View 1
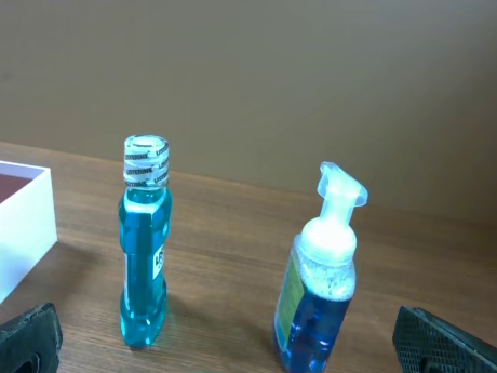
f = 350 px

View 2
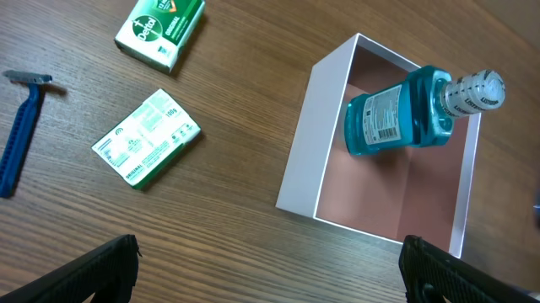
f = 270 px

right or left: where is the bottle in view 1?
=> left
